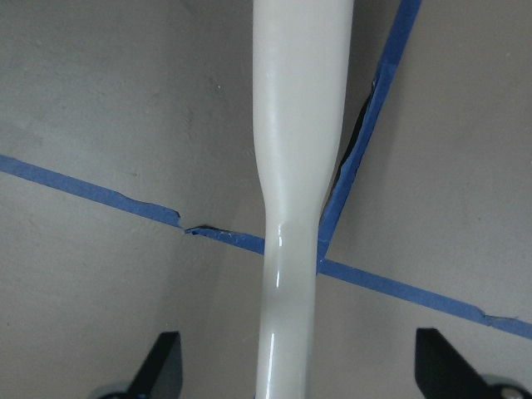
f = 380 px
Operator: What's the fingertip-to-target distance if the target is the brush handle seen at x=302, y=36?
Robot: About 12.3 centimeters straight-line.
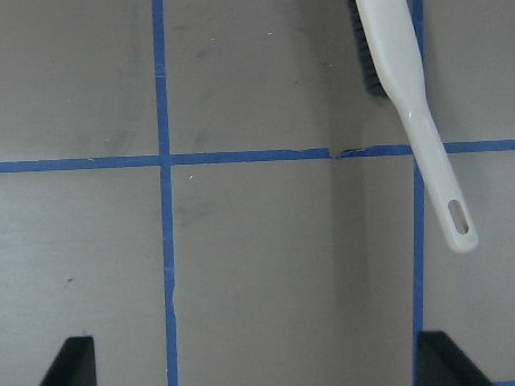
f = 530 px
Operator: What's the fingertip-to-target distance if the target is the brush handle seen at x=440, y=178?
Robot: About 31.1 centimeters straight-line.
